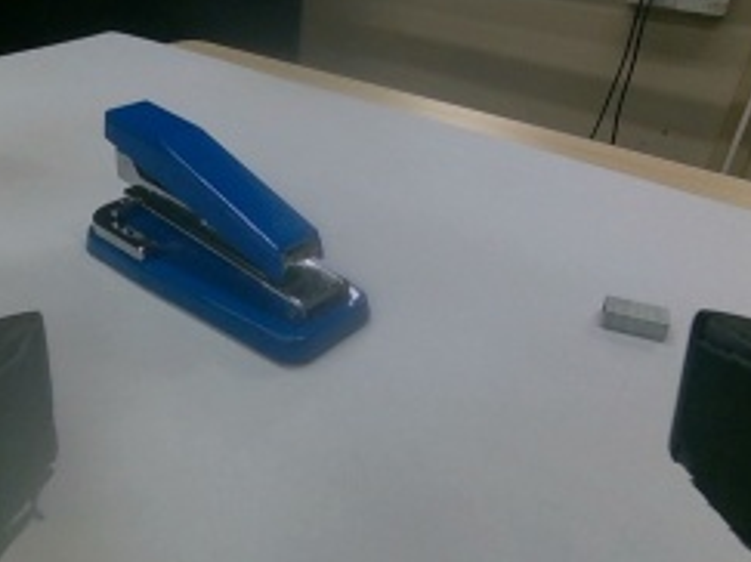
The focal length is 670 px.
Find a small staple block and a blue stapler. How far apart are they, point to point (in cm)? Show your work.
Small staple block: pixel (632, 316), depth ≈ 26.0 cm
Blue stapler: pixel (205, 239), depth ≈ 27.0 cm
Difference across the image ≈ 17.0 cm
Depth difference = 27.0 - 26.0 = 1.0 cm
Total distance = √(difference across the image² + depth difference²) = √(17.0² + 1.0²) = 17.0 cm
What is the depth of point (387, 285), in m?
0.288
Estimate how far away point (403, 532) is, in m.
0.184
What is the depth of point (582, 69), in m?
1.370
